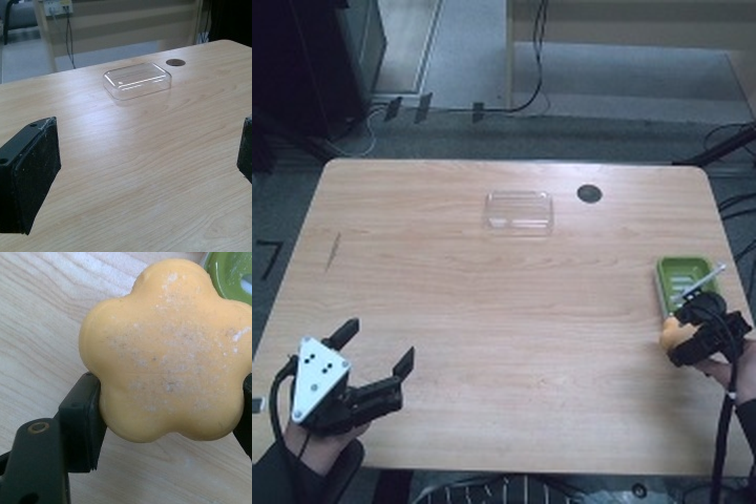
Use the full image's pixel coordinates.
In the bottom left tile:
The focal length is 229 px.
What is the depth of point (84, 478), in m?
0.150
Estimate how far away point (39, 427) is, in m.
0.069
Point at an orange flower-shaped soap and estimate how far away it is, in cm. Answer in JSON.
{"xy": [173, 351], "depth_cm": 7.1}
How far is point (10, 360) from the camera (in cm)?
13.7
